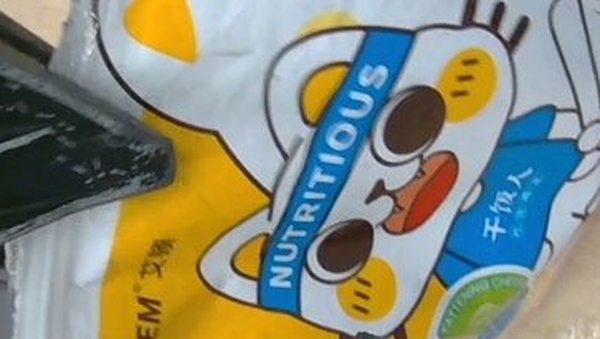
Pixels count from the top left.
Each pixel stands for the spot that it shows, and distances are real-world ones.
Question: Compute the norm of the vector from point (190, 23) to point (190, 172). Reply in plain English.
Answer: Between point (190, 23) and point (190, 172), the distance is 4.0 centimetres.

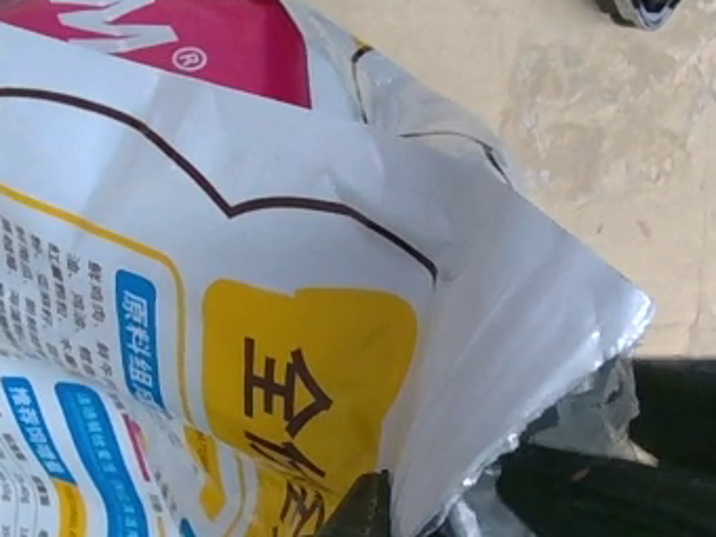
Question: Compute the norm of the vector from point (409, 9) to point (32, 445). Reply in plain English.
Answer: Between point (409, 9) and point (32, 445), the distance is 27.0 centimetres.

